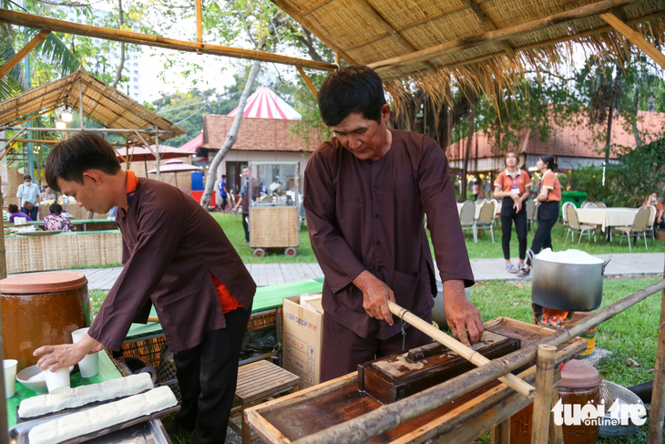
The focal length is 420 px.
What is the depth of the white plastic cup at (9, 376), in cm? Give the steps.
Edge pixels: (10, 359), (10, 398)
Actual span ≈ 15.9 cm
Span in pixels = 398 - 359 = 39 px
Distance from the camera = focal length · actual span / span in pixels = 420 · 15.9 / 39 = 171.2 cm
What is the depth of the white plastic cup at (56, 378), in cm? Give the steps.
Edge pixels: (44, 379), (69, 379)
Actual span ≈ 10.1 cm
Span in pixels = 69 - 44 = 25 px
Distance from the camera = focal length · actual span / span in pixels = 420 · 10.1 / 25 = 169.7 cm
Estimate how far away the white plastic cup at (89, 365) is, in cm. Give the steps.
Edge pixels: (88, 353), (88, 377)
Actual span ≈ 10.6 cm
Span in pixels = 377 - 353 = 24 px
Distance from the camera = focal length · actual span / span in pixels = 420 · 10.6 / 24 = 185.5 cm
